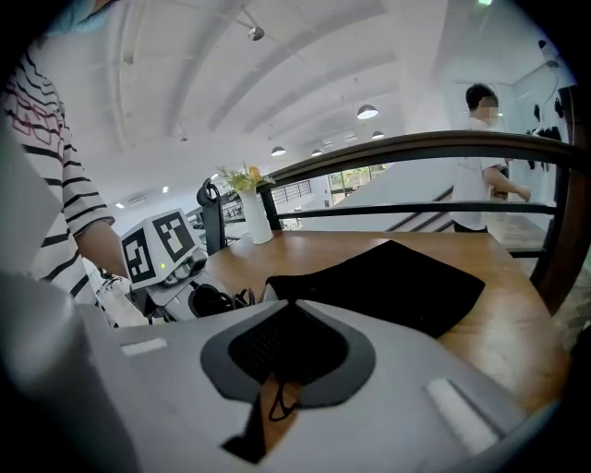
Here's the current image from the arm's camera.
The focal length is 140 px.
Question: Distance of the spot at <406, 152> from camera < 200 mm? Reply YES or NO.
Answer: NO

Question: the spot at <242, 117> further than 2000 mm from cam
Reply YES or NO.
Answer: YES

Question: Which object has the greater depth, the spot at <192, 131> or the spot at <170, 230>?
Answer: the spot at <192, 131>

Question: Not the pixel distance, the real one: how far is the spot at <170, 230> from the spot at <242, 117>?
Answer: about 5256 mm

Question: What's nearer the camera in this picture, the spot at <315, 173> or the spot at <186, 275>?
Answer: the spot at <186, 275>

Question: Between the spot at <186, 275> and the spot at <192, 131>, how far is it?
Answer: about 4931 mm

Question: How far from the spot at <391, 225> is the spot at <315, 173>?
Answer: about 1510 mm

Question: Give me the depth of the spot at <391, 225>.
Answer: about 1559 mm

